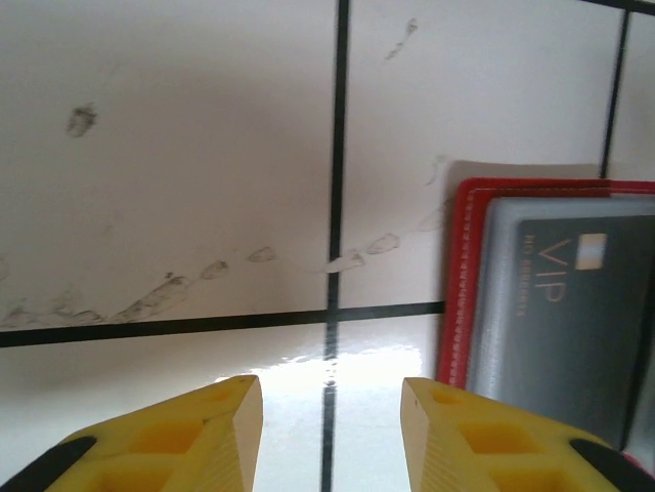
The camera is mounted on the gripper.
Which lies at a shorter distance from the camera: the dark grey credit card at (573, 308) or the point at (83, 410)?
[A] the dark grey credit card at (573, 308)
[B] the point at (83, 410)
[B]
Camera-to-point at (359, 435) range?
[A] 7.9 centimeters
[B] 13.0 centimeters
[B]
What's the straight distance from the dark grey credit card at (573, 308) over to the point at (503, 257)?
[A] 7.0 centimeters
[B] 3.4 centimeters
[B]
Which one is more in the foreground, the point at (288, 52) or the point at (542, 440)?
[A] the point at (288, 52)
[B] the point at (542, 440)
[B]
